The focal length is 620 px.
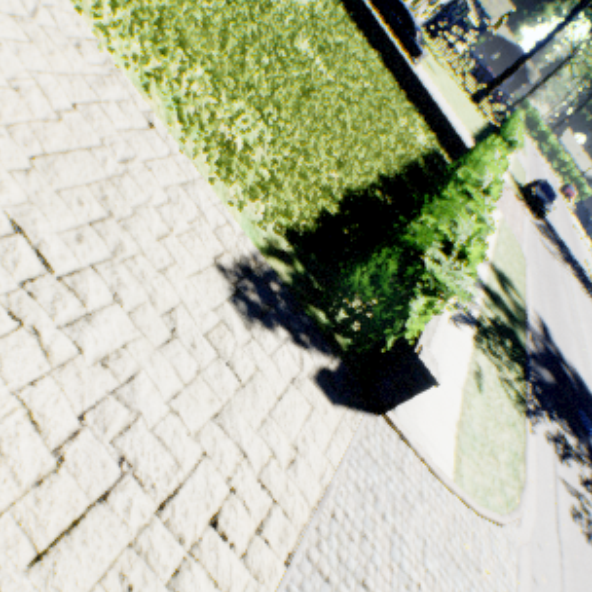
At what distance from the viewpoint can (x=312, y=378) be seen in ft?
24.4

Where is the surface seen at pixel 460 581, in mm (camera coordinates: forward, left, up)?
(7295, -1972, -3459)

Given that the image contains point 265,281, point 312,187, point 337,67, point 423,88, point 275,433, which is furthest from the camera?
point 423,88

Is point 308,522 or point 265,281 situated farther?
point 265,281

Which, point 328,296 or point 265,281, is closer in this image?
point 265,281

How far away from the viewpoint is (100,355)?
16.3ft

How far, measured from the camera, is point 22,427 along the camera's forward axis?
13.2 ft

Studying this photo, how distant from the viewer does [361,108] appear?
17.9 meters

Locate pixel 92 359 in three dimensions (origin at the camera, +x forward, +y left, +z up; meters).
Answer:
(4.87, 1.63, -0.52)

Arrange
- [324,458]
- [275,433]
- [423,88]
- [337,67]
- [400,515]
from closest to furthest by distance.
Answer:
1. [275,433]
2. [324,458]
3. [400,515]
4. [337,67]
5. [423,88]

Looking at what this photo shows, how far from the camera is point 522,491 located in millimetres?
10583

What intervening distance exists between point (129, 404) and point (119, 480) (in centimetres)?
70

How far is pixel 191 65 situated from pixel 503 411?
8460 mm

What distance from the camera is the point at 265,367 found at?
6.78 metres

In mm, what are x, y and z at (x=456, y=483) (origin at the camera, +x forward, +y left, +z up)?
(8662, -2245, -2678)

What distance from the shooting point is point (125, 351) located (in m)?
5.22

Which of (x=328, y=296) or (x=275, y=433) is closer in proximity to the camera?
(x=275, y=433)

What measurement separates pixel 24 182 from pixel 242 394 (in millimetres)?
2794

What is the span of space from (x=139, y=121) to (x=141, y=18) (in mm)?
2633

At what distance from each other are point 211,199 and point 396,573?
4.94m

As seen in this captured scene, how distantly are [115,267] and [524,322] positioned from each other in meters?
15.7

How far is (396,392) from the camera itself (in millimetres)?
7968

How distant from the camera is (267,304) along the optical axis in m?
7.61
